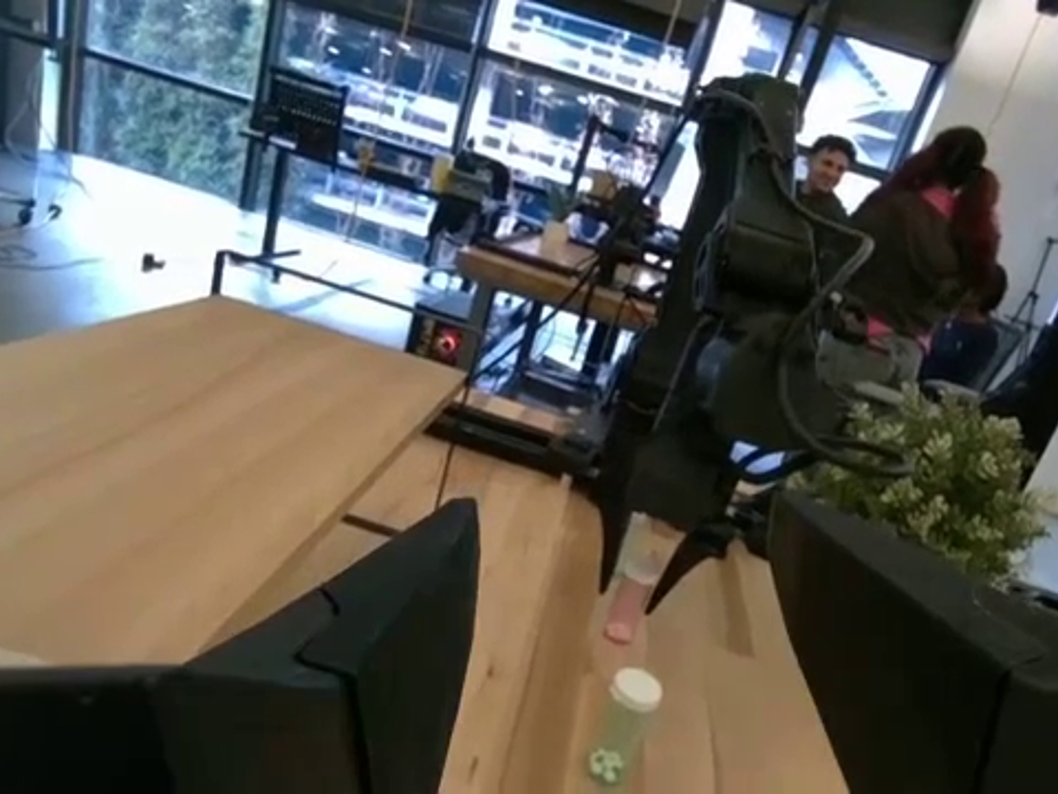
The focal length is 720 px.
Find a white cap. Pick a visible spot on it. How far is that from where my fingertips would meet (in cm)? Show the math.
Where the fingertips would meet: at (624, 529), depth ≈ 11.0 cm
White cap: at (635, 691), depth ≈ 38.3 cm
Forward = object depth - fingertip depth = 38.3 - 11.0 = 27.3 cm
Right of the fingertips ≈ 3.2 cm
Down from the fingertips ≈ 13.6 cm
Straight-line distance = √(forward² + right² + down²) = √(27.3² + 3.2² + 13.6²) = 30.7 cm
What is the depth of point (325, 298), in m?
3.723
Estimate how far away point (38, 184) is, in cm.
382.2
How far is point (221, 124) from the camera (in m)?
4.081
